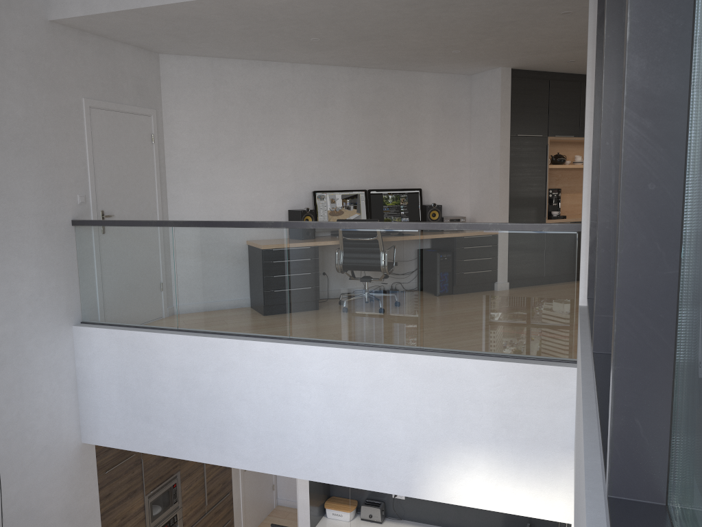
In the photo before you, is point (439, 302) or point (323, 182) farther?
point (323, 182)

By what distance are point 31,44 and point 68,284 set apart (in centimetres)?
193

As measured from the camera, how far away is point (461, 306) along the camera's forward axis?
13.5 feet

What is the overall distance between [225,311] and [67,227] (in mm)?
1598

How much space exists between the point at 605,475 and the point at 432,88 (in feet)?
21.8

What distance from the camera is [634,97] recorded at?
50.0 inches

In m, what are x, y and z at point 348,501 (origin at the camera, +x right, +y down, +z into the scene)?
(-0.03, 2.80, 7.16)

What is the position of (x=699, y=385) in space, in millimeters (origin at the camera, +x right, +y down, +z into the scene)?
(614, 214, 1071)

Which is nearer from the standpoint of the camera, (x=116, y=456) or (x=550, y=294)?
(x=550, y=294)

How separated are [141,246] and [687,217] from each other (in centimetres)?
444

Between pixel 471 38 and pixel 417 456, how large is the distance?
3.84 m

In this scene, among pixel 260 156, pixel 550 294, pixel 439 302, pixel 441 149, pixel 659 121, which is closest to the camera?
pixel 659 121

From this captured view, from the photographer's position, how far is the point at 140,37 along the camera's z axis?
547 centimetres

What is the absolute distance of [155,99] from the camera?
6134mm

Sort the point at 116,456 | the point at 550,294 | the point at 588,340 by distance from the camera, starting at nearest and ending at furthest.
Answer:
the point at 588,340
the point at 550,294
the point at 116,456

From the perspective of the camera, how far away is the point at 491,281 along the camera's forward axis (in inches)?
159

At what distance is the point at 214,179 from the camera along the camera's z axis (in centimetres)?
655

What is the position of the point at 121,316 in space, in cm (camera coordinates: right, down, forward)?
(-194, 45, 514)

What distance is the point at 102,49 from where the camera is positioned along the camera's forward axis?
17.8 ft

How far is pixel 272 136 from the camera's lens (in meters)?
6.76

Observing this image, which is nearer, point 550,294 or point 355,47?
point 550,294

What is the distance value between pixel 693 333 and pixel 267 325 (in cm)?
377

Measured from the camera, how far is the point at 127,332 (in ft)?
16.4
